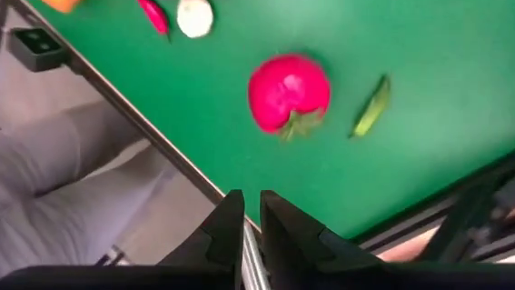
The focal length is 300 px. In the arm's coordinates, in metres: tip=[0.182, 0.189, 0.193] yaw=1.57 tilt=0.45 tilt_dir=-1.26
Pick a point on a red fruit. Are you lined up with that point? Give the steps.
Red fruit: pixel (288, 83)
Where the gripper would land: (326, 95)
Error right in the image ≈ -0.028 m
Error up in the image ≈ 0.009 m
Image right, in the arm's axes = (cos(yaw), sin(yaw)) = (cos(1.57), sin(1.57)) = (0.001, 1.000)
Image up, in the arm's axes = (-sin(yaw), cos(yaw)) = (-1.000, 0.001)
Move = error right · image right + error up · image up = -0.028 · (0.001, 1.000) + 0.009 · (-1.000, 0.001) = (-0.009, -0.028) m
Target = tip + move = (0.182, 0.189) + (-0.009, -0.028) = (0.173, 0.161) m
Distance to move = √((-0.009)² + (-0.028)²) = 0.029 m
Lined up (within 0.02 m)? 0.029 ≥ 0.02, so no
